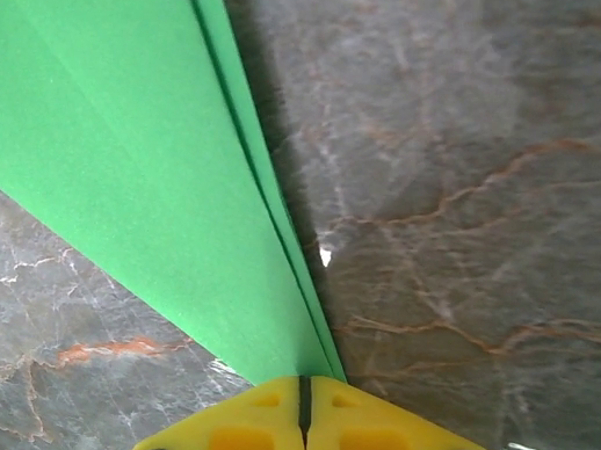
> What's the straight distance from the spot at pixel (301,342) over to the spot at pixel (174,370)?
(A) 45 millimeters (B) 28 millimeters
(A) 45 millimeters
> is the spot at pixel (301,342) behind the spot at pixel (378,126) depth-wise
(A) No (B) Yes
(B) Yes
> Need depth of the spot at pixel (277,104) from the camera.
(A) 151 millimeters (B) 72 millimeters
(B) 72 millimeters
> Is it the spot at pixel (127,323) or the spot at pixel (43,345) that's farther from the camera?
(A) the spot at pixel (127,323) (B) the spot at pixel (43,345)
(B) the spot at pixel (43,345)
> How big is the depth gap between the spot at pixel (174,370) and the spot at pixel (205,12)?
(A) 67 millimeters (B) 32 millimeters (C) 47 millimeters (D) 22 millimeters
(C) 47 millimeters
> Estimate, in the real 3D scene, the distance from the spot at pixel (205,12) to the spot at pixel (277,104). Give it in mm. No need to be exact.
18 millimeters.
